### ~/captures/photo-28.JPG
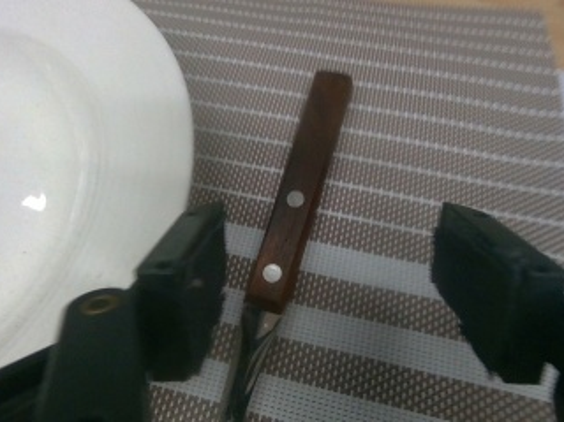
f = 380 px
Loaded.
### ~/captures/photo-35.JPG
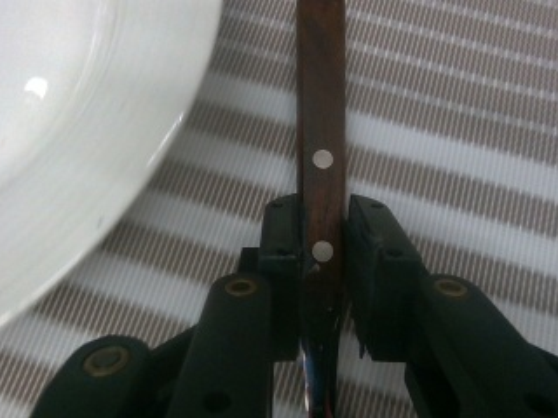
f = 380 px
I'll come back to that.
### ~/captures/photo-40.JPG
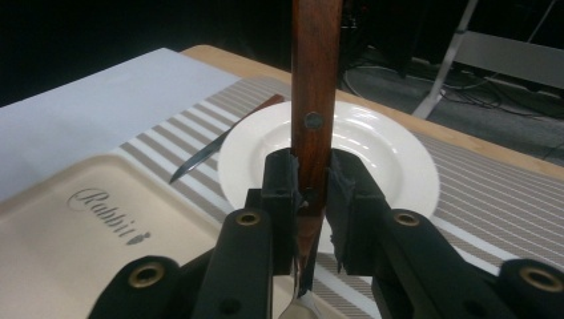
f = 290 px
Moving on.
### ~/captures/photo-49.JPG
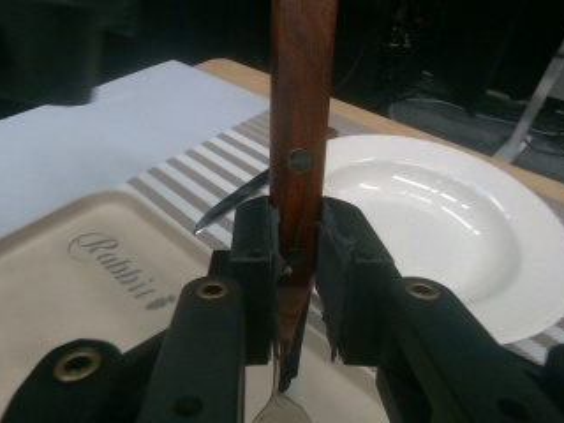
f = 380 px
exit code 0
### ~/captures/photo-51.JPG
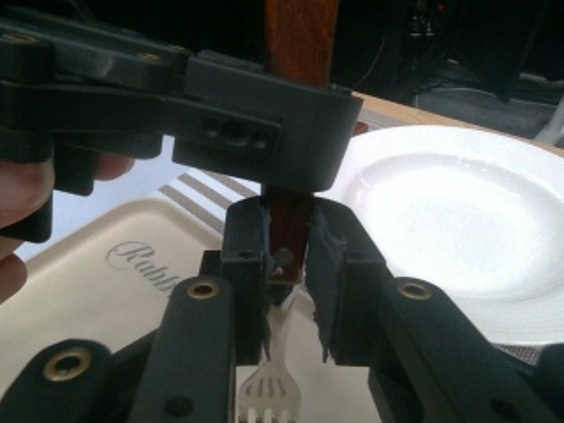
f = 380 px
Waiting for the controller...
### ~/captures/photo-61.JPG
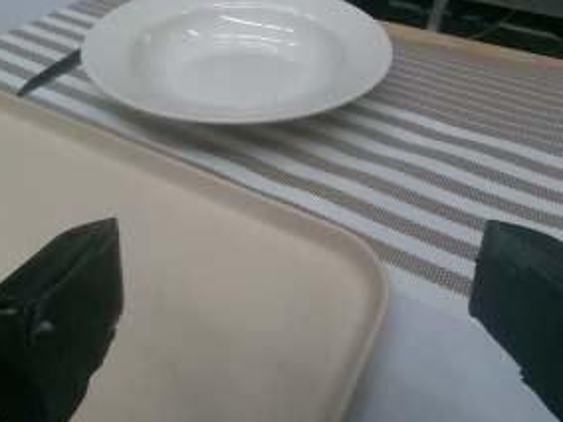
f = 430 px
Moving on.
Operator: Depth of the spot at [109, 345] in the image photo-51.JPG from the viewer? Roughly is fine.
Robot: 9 inches
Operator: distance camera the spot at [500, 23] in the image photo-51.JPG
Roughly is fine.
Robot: 60 inches
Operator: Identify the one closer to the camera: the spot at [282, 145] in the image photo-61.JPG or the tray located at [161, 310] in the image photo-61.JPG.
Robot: the tray located at [161, 310] in the image photo-61.JPG
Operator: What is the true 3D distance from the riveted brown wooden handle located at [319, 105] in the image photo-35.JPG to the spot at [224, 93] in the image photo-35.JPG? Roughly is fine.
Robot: 2 inches
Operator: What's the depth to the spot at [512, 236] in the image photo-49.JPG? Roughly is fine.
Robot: 11 inches
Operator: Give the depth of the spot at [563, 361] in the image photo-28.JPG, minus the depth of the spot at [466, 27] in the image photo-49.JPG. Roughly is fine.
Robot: -60 inches
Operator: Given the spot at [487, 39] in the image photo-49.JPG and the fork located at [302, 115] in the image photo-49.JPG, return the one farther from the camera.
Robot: the spot at [487, 39] in the image photo-49.JPG
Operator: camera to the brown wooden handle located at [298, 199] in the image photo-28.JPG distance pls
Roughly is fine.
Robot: 5 inches
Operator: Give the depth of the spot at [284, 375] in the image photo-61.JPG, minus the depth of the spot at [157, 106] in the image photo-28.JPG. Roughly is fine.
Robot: 2 inches
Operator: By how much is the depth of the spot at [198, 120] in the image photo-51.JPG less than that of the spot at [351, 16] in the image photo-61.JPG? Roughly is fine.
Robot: 11 inches
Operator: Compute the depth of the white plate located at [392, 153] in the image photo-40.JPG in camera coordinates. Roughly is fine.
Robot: 12 inches
